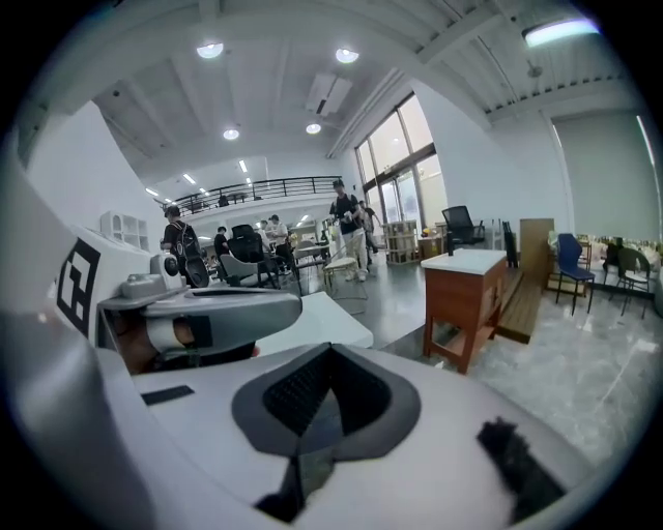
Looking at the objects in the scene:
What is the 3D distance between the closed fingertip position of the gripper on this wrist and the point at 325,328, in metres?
0.322

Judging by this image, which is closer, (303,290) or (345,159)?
(303,290)

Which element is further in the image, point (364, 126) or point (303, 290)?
point (364, 126)

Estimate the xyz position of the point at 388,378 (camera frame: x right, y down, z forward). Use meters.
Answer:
(0.032, 0.067, 0.079)

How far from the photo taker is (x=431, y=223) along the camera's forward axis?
360.3 centimetres

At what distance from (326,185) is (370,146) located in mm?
2432

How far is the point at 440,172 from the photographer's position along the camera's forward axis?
2.959 metres

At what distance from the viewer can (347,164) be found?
593.4 cm

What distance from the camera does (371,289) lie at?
2.013m

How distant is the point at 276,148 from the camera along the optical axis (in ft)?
17.336

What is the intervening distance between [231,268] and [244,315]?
1731 millimetres

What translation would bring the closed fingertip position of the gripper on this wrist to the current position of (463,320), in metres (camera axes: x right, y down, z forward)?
(0.757, 0.257, 0.624)

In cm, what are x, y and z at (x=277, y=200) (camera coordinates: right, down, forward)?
(-220.5, -257.4, 551.5)

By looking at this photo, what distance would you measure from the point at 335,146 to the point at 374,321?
6864mm

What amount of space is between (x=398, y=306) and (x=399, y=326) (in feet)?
1.121

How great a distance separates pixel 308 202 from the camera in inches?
236.15

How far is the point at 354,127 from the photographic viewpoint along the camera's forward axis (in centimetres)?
434.2

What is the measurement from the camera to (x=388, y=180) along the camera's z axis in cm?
452.8

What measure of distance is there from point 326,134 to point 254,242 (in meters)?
6.582

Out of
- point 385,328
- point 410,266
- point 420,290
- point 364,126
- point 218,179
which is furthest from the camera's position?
point 218,179

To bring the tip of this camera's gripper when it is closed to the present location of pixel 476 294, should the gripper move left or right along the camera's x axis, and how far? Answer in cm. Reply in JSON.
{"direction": "right", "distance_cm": 74.9}

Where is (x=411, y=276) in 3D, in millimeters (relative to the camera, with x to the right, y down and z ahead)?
(1172, 147, 2227)

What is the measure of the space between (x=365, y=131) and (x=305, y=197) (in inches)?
132.85

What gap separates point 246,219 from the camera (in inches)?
216.82

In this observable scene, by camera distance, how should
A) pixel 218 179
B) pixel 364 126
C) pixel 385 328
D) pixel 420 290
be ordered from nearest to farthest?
pixel 385 328 < pixel 420 290 < pixel 364 126 < pixel 218 179

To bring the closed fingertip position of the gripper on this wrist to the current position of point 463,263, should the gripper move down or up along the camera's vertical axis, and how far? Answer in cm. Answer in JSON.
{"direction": "up", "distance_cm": 7.6}
